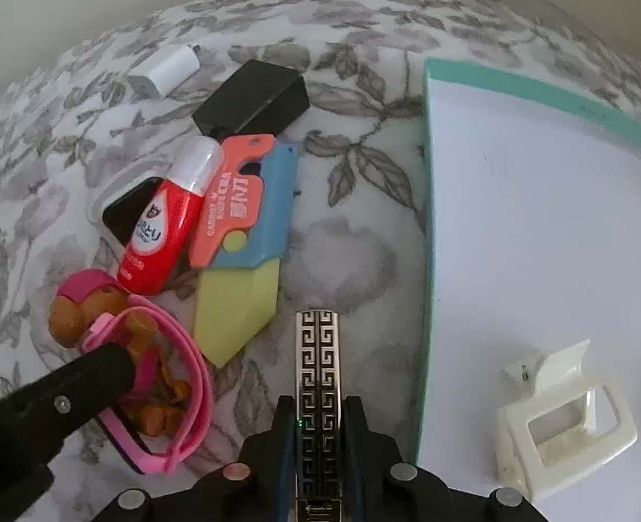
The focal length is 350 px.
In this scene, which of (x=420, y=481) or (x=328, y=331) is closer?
(x=420, y=481)

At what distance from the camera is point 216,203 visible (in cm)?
14.1

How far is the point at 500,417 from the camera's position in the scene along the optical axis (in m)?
0.096

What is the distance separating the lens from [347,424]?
98 mm

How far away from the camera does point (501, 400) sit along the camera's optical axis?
0.362ft

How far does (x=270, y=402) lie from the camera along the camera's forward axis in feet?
0.405

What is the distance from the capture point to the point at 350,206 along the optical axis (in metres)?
0.157

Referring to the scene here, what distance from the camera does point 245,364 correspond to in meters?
0.131

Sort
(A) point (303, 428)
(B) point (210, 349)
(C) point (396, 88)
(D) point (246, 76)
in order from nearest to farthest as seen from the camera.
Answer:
(A) point (303, 428), (B) point (210, 349), (D) point (246, 76), (C) point (396, 88)

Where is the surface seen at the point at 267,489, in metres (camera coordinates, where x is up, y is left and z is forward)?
(-0.052, 0.012, 0.066)

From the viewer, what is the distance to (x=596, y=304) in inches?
4.74

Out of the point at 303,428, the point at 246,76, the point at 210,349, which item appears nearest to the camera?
the point at 303,428

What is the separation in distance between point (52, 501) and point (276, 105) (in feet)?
0.794

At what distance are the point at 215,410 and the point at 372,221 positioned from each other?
104 mm

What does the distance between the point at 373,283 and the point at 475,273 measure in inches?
1.70

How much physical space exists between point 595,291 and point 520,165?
7.3 centimetres

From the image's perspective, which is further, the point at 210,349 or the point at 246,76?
the point at 246,76

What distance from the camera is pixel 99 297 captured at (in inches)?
4.55

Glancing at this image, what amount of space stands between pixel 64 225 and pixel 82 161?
0.182 feet

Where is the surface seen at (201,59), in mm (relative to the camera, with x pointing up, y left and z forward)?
(167, 93, 234)

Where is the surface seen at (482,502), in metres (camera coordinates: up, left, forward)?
(-0.055, -0.039, 0.060)

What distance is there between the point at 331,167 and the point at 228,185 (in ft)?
0.174

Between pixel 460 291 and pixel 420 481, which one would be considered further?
pixel 460 291
